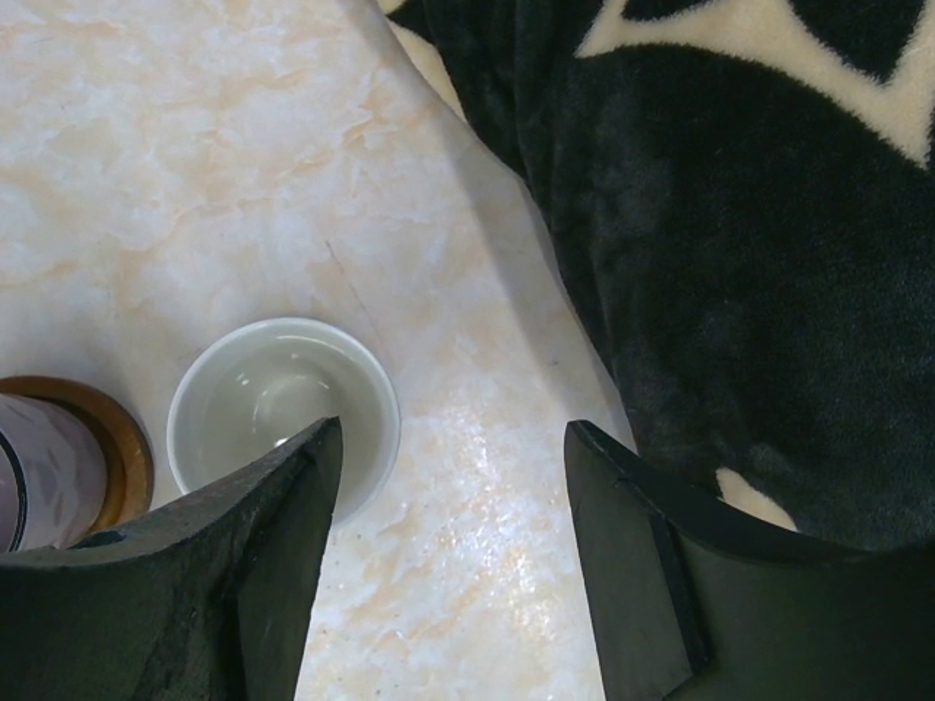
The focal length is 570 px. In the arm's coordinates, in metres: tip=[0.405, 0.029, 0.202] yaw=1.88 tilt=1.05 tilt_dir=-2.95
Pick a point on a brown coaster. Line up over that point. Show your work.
Brown coaster: pixel (121, 438)
Where the gripper would land: (394, 442)
Error right in the picture ~ -0.139 m
Error up in the picture ~ 0.000 m
Picture right, in the arm's axes = (cos(yaw), sin(yaw)) = (cos(1.88), sin(1.88)) = (-0.304, 0.953)
Picture up, in the arm's axes = (-sin(yaw), cos(yaw)) = (-0.953, -0.304)
Move = error right * picture right + error up * picture up = -0.139 * (-0.304, 0.953) + 0.000 * (-0.953, -0.304) = (0.042, -0.132) m
New position = tip + move = (0.405, 0.029) + (0.042, -0.132) = (0.447, -0.103) m
Length of the move = sqrt(0.042**2 + (-0.132)**2) = 0.139 m
Lined up before moving (within 0.02 m)? 0.139 >= 0.02, so no
